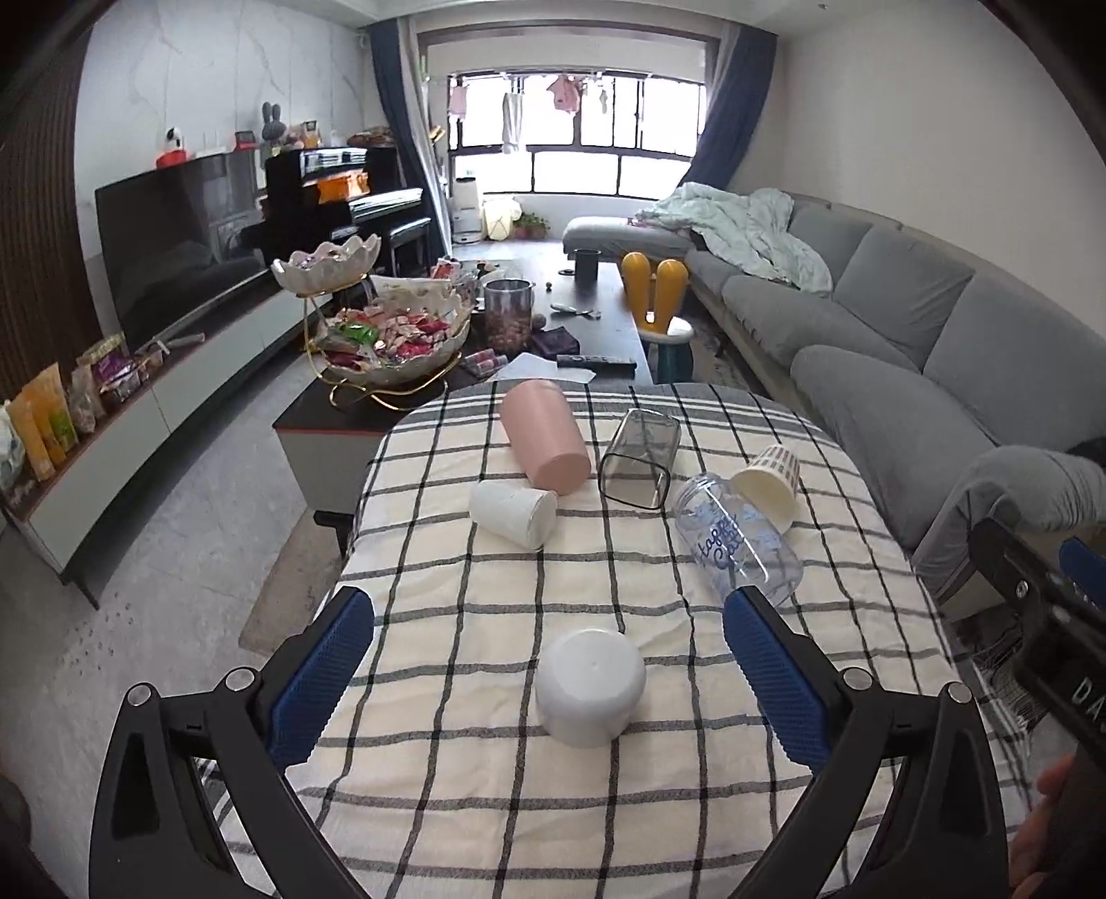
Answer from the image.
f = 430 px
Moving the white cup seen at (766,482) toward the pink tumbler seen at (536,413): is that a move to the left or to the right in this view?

left

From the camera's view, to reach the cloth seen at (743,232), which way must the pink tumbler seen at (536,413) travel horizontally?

right

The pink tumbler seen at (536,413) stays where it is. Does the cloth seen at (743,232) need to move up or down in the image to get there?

down

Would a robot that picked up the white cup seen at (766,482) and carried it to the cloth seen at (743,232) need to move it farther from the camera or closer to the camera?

farther

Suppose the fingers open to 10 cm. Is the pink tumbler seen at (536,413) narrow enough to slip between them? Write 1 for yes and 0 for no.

1

